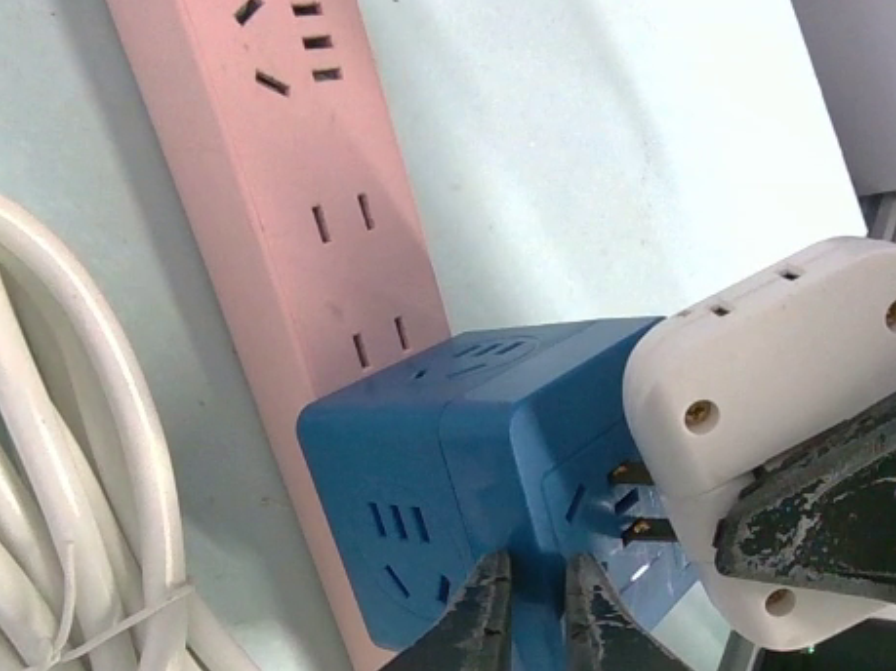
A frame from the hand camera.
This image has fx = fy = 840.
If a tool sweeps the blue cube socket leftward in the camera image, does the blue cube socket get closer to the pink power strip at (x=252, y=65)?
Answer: Yes.
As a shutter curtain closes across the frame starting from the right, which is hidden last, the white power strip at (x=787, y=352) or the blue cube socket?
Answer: The blue cube socket.
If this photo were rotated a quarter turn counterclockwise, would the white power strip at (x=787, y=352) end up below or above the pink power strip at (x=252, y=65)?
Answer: Above.
